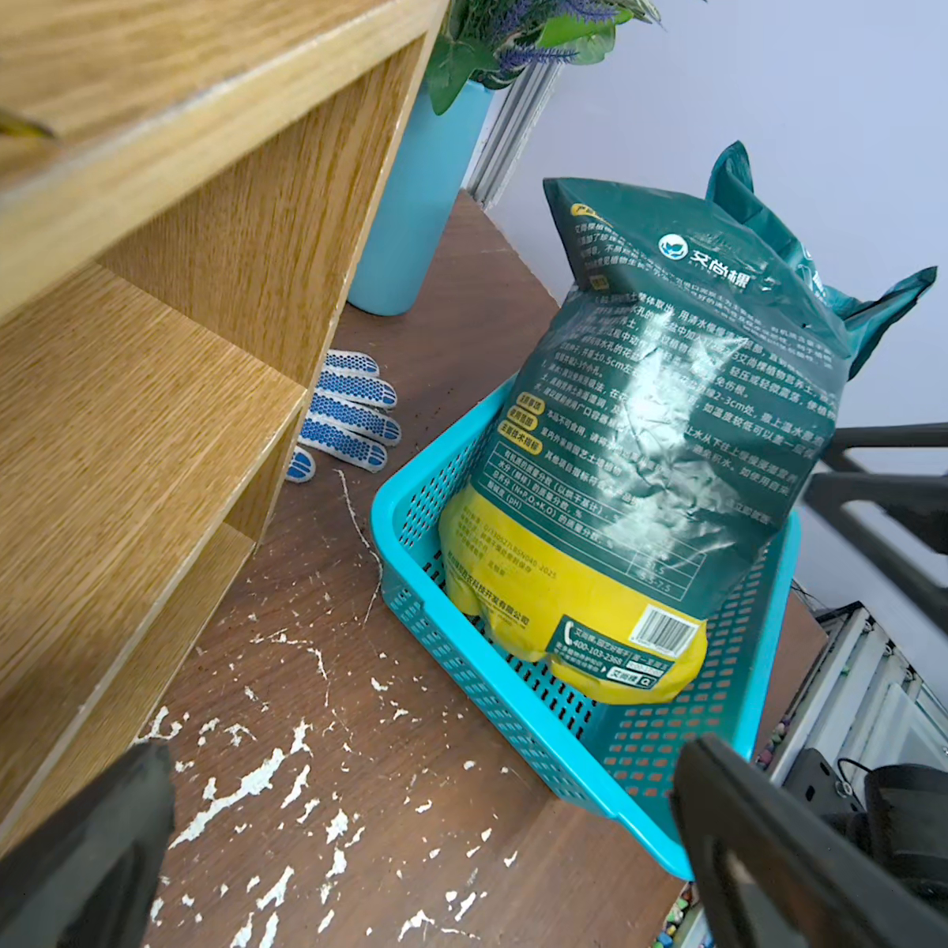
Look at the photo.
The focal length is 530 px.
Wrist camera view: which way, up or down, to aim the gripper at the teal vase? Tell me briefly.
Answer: Up from the camera's view.
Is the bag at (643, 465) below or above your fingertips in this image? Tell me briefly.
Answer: The bag at (643, 465) appears above the fingertips in the image.
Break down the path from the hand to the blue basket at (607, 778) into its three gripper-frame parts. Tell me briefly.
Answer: Roughly 101 mm right, 172 mm down and 117 mm forward.
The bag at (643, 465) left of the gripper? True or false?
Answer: False
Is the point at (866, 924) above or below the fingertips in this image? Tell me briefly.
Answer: In the image, the point at (866, 924) is below the fingertips.
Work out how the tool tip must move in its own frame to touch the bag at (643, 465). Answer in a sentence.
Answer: The hand-frame displacement from the fingertips to the bag at (643, 465) is 130 mm right, 47 mm down and 207 mm forward.
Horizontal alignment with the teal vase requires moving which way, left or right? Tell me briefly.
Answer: Right, as far as I can tell.
